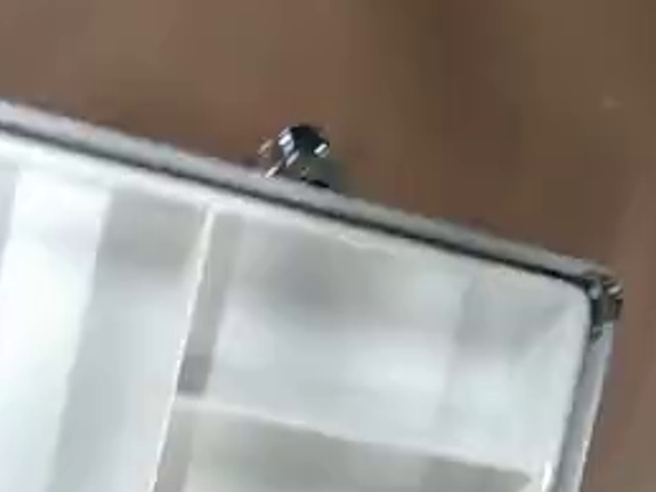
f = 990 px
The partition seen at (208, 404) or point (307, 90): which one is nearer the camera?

the partition seen at (208, 404)

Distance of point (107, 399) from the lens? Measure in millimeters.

342 millimeters

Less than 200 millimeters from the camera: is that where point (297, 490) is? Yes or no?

no

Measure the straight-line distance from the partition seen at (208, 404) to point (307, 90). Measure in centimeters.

16.8 centimeters

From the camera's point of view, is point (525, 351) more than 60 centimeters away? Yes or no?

no

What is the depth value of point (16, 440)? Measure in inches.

13.0 inches

